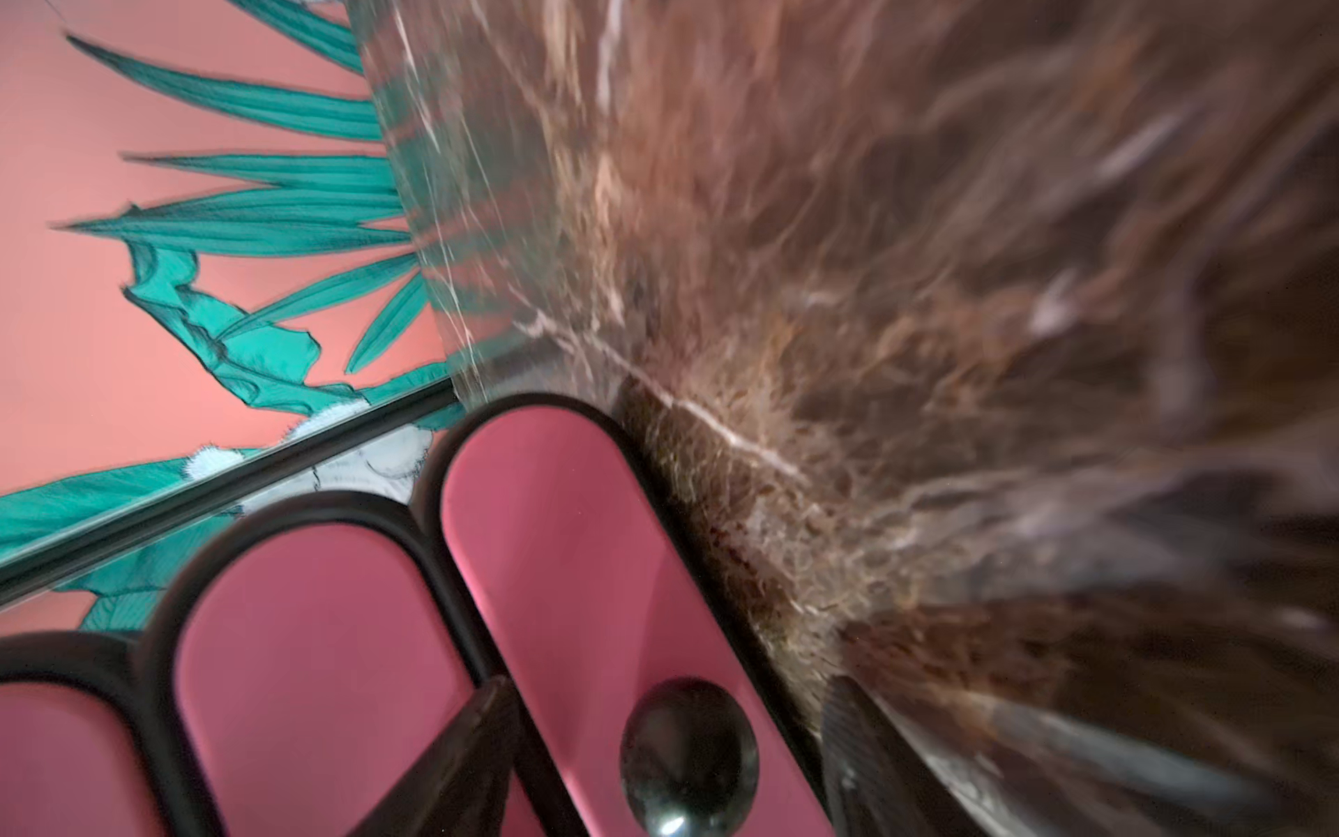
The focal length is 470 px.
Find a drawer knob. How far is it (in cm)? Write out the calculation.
Location: (687, 754)
Opposite edges: (620, 757), (759, 757)
Apparent span = 759 - 620 = 139 px
Actual span ≈ 3.0 cm
Distance from the camera = focal length · actual span / apparent span = 470 · 3.0 / 139 = 10.1 cm
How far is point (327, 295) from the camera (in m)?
0.424
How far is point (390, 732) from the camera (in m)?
0.106
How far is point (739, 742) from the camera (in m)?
0.100
